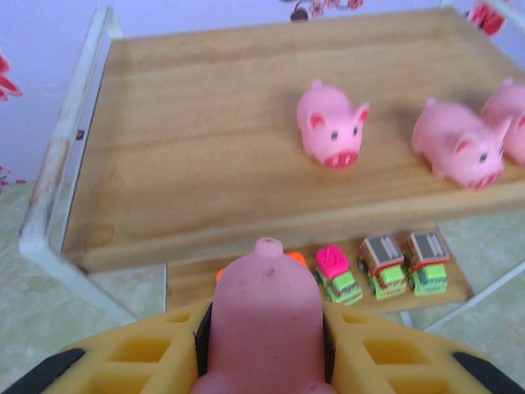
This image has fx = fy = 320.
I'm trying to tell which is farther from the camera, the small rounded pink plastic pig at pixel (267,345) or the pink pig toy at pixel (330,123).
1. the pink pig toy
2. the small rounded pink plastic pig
1.
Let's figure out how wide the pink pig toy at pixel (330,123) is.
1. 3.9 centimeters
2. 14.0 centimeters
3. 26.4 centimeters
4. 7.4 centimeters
1.
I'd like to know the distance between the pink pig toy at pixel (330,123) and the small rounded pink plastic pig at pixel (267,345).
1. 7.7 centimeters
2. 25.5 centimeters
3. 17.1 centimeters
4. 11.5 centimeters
4.
